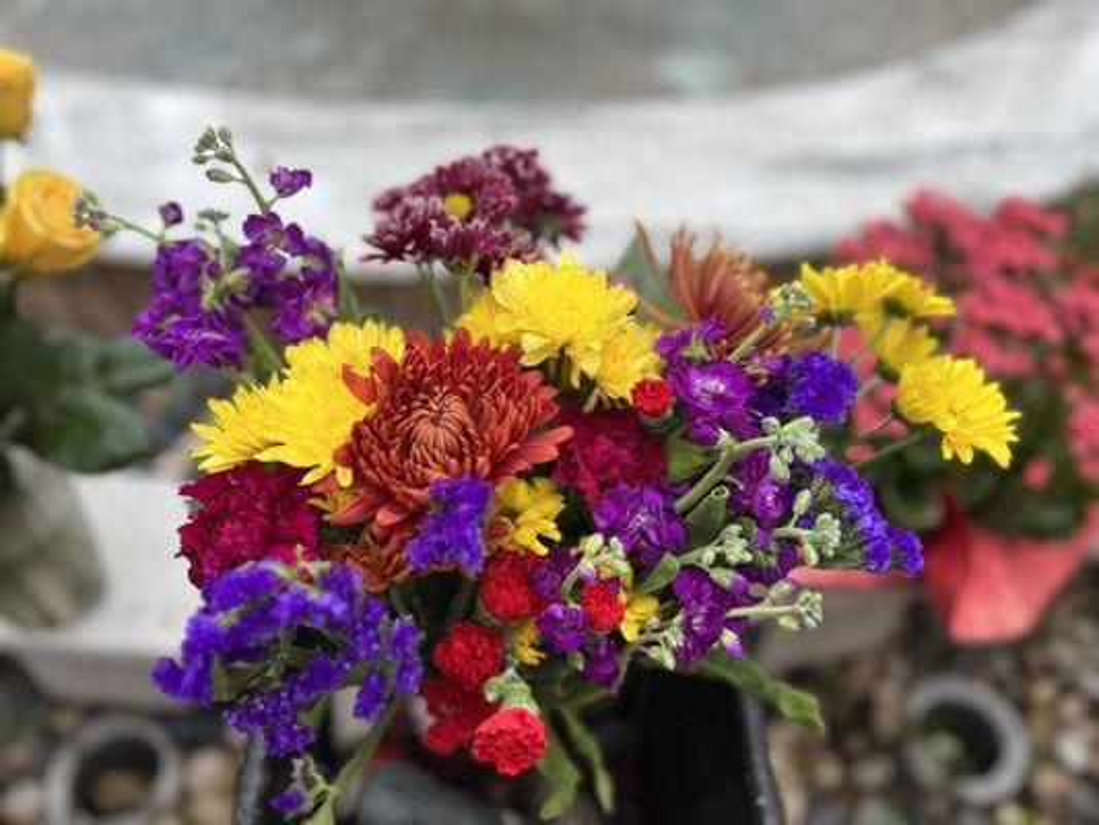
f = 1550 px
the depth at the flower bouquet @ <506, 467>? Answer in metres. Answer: Depth: 0.658 metres.
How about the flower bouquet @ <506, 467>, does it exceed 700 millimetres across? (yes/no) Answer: no
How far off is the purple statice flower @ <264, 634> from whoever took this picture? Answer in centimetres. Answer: Roughly 61.0 centimetres.
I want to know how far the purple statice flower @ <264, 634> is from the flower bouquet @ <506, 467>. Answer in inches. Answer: 4.9 inches
